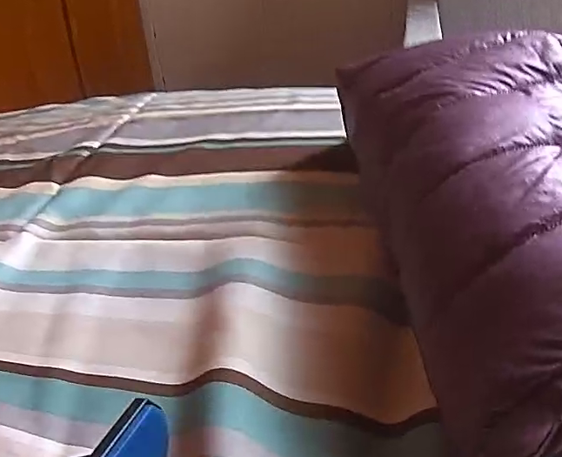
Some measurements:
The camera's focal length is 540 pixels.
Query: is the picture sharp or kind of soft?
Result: it's kind of soft, with fine detail smeared a bit.
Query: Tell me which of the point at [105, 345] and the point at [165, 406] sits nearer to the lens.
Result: point at [165, 406]
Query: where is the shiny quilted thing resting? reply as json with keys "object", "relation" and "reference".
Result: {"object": "shiny purple quilted thing", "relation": "on", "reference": "striped cloth"}
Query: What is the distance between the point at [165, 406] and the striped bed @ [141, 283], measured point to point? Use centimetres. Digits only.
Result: 11.0
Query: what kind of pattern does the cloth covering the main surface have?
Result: multicolored stripes
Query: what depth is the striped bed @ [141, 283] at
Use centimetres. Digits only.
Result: 35.0
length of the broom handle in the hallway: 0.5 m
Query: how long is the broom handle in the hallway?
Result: the broom handle in the hallway is 0.5 m long.
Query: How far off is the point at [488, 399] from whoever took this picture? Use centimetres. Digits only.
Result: 17.0
